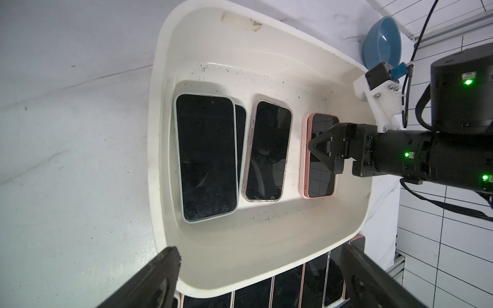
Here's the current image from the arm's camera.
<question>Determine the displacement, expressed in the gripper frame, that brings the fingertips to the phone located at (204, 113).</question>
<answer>Left 2.4 inches; up 1.3 inches; forward 5.9 inches</answer>
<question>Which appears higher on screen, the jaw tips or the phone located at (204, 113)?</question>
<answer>The phone located at (204, 113)</answer>
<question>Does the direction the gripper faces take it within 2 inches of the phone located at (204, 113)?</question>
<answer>No</answer>
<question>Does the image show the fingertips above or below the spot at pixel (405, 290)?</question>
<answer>Above</answer>
